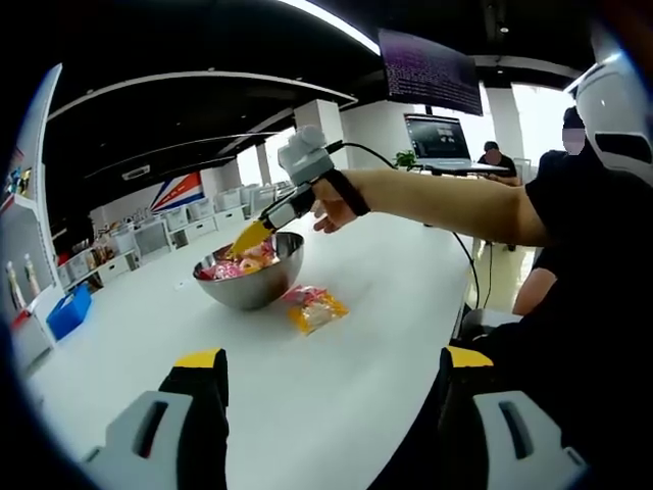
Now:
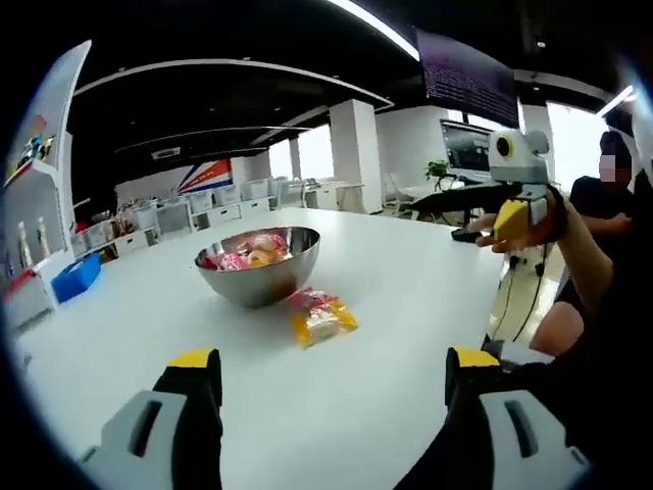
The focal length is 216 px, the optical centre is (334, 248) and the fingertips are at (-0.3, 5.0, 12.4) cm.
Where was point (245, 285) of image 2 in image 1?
[242, 290]
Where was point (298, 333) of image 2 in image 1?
[296, 325]
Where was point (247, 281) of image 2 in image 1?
[243, 286]
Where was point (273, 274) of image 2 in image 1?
[267, 276]
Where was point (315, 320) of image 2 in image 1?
[310, 311]
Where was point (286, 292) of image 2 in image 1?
[279, 292]
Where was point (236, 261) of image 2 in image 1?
[231, 270]
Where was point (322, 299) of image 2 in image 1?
[313, 293]
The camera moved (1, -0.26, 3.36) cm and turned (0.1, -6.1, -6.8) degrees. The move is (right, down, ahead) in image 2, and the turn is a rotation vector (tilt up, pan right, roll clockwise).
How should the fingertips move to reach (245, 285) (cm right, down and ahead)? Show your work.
Same point in image 1: (242, 290)
Lens distortion: small
Without the rotation = (242, 290) rotated by (-0.1, 6.1, 6.8) degrees = (264, 279)
Disparity in x = 264 - 245 = 19 px
Pixels from centre = 264 - 334 = -70 px
Depth = (focal length * move right - pixels from centre * move ahead) / disparity = (216 * 1 - (-70) * 3.36) / 19 = (216 - (-235.2)) / 19 = 451.2 / 19 = 23.7 cm
Right of the camera ~ -10.5 cm
Down from the camera ~ 4.3 cm
From the fingertips = (right, down, depth) - fingertips = (-10.5, 4.3, 23.7) - (-0.3, 5.0, 12.4) = (-10.2, -0.7, 11.3) cm
Is that point where the fingertips would close? no
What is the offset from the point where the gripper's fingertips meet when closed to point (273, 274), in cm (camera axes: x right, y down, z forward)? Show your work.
Same point in image 1: (267, 276)
Lens distortion: too large to triangulate
Estimated depth ~ 24.3 cm
Right of the camera ~ -7.0 cm
Down from the camera ~ 3.0 cm
From the fingertips = (right, down, depth) - fingertips = (-7.0, 3.0, 24.3) - (-0.3, 5.0, 12.4) = (-6.7, -2.0, 11.9) cm
Is that point where the fingertips would close? no
